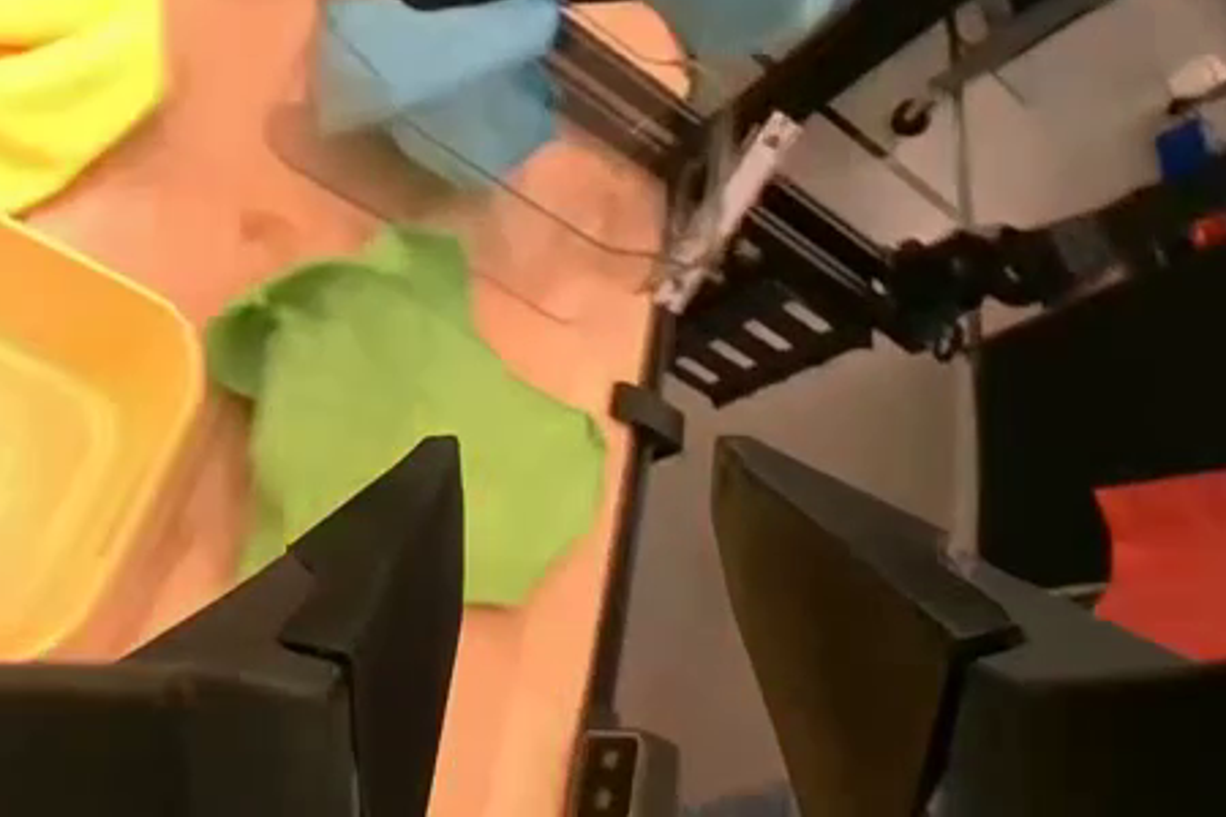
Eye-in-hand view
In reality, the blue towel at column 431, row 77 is 8 centimeters wide.
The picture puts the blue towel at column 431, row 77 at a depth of 46 centimeters.
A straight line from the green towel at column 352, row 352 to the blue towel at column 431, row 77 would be 15 centimeters long.
